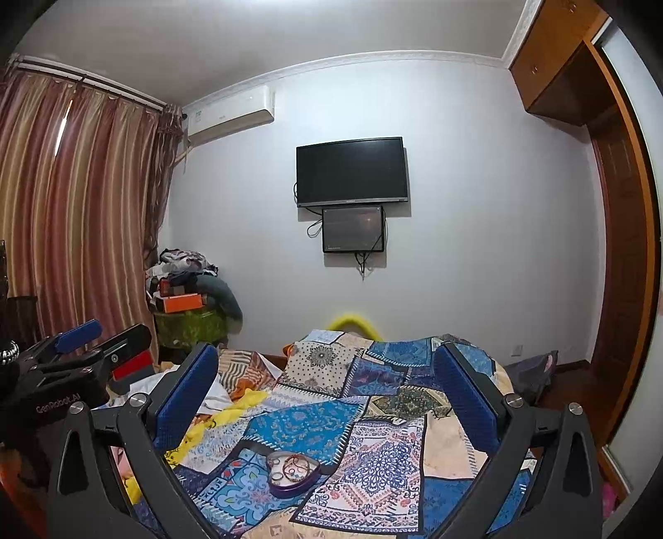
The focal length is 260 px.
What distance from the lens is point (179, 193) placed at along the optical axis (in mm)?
2071

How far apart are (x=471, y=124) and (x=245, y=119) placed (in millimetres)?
1722

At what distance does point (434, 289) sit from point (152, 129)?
2.777 m

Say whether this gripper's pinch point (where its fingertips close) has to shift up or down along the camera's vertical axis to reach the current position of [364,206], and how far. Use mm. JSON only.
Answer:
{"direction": "up", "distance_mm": 465}

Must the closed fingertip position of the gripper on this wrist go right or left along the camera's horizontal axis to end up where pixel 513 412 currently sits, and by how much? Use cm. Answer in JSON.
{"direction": "right", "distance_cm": 6.6}

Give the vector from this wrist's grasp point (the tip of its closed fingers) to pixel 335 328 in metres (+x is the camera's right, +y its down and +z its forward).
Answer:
(0.087, 0.332, 1.607)

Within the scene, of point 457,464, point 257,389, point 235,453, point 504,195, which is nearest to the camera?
point 457,464

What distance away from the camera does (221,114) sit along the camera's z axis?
172.8cm

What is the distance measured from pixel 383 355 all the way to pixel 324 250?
35.32 inches

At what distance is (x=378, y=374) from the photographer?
0.839 m

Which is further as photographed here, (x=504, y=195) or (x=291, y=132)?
(x=291, y=132)

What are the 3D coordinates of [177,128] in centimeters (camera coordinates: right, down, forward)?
(-144.4, -144.6, 192.9)

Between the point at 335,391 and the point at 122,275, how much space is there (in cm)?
176.3

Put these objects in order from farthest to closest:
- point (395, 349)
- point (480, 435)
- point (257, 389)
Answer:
point (257, 389) → point (395, 349) → point (480, 435)

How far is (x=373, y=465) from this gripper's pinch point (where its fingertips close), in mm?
363

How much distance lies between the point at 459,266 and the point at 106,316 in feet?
8.165

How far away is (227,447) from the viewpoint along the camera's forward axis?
441mm

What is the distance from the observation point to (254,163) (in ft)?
5.987

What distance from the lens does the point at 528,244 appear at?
1.319m

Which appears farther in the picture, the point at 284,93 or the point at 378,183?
the point at 284,93

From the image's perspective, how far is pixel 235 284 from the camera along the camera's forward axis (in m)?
1.961

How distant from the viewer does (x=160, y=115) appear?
1.804m

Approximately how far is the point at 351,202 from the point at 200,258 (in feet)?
3.894

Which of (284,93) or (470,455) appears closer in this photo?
(470,455)

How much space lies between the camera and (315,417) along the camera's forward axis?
0.555 metres

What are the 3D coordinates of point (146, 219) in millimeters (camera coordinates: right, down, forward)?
(-1547, -485, 1821)

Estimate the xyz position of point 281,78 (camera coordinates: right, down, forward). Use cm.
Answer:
(-35.4, -166.1, 168.1)
